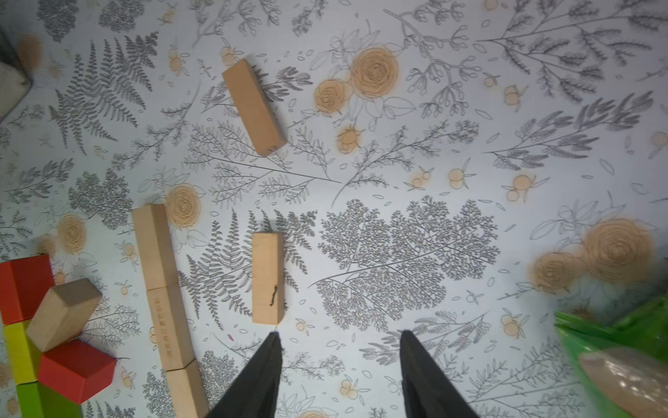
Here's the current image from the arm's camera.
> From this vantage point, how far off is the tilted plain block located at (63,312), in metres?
The camera is 0.229 m from the tilted plain block located at (63,312).
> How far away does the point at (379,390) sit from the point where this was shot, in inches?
Depth: 8.1 in.
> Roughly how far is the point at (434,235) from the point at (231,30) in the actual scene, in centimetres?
I get 25.2 cm.
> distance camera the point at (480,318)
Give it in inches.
Its depth is about 7.4 in.
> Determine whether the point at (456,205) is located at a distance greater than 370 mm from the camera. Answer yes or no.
No
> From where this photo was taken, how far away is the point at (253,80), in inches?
It's roughly 8.0 in from the lens.
